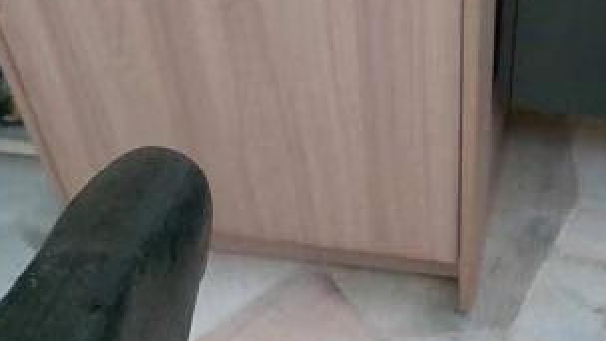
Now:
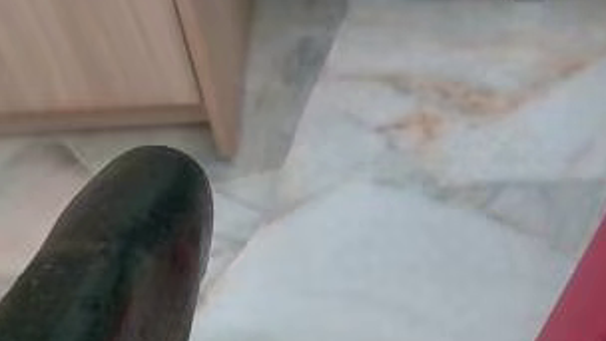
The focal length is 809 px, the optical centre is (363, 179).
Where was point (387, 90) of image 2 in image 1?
out of view
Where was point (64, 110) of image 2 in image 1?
[345, 249]
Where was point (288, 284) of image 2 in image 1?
out of view
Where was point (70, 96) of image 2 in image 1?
[354, 240]
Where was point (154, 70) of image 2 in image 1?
[427, 232]
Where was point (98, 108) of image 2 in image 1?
[373, 253]
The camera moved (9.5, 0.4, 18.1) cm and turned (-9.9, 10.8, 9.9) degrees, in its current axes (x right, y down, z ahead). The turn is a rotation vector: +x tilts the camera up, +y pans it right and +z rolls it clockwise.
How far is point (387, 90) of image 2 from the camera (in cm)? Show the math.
Same point in image 1: out of view, so can't triangulate
Estimated depth: about 96.8 cm
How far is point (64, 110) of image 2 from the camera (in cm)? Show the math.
Same point in image 1: (345, 249)
Lens distortion: small
Without the rotation = (345, 249) rotated by (9.9, -10.8, -9.9) degrees = (191, 125)
Disparity in x = 191 - 64 = 127 px
Pixels from centre = 191 - 363 = -172 px
Depth = (focal length * move right - pixels from centre * move ahead) / disparity = (809 * 9.5 - (-172) * 18.1) / 127 = (7685.5 - (-3113.2)) / 127 = 10798.7 / 127 = 85.0 cm
